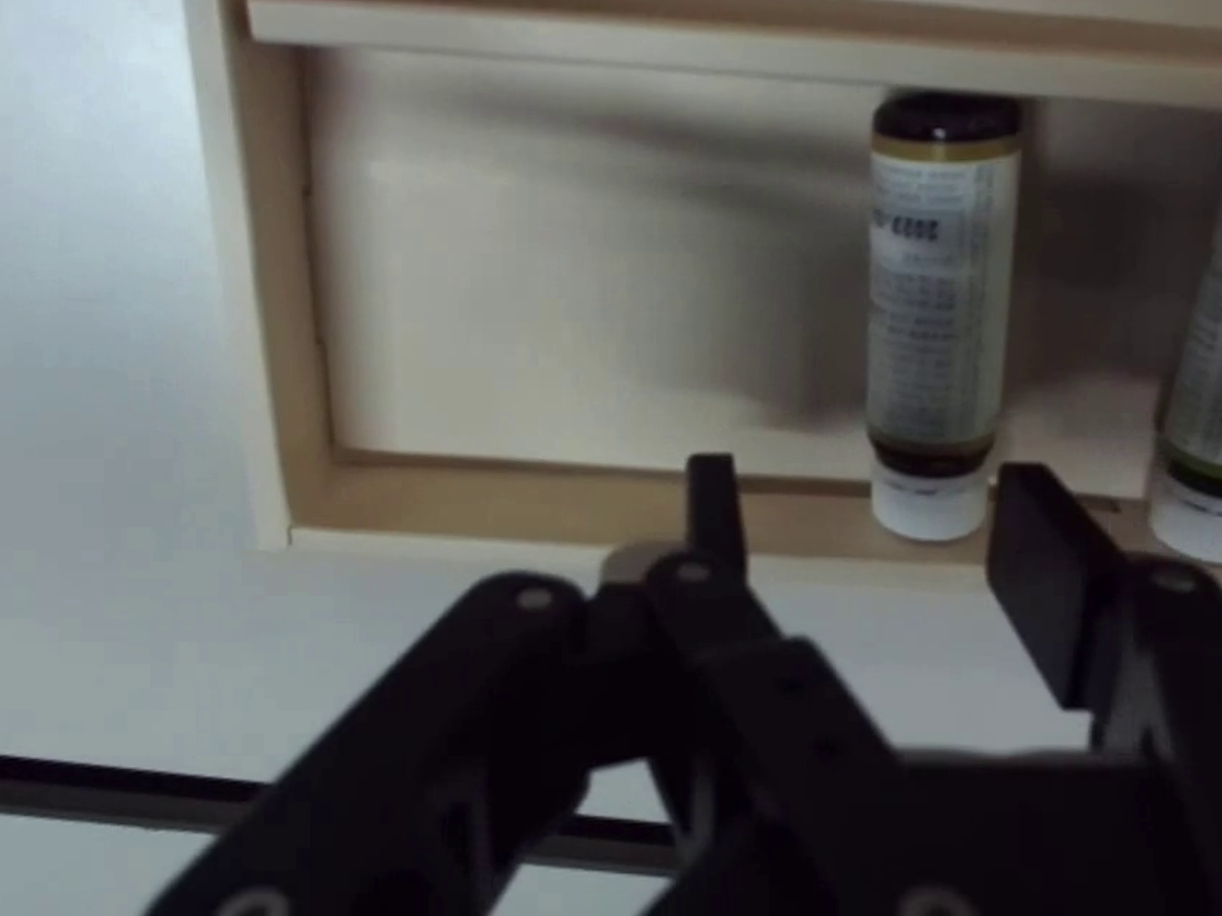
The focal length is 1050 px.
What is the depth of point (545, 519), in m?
0.202
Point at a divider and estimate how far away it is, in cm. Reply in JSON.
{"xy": [762, 47], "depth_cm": 15.9}
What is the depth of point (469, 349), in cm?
20.0
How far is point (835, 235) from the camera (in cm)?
19.2
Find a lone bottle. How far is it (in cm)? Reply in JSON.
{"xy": [946, 289], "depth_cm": 17.5}
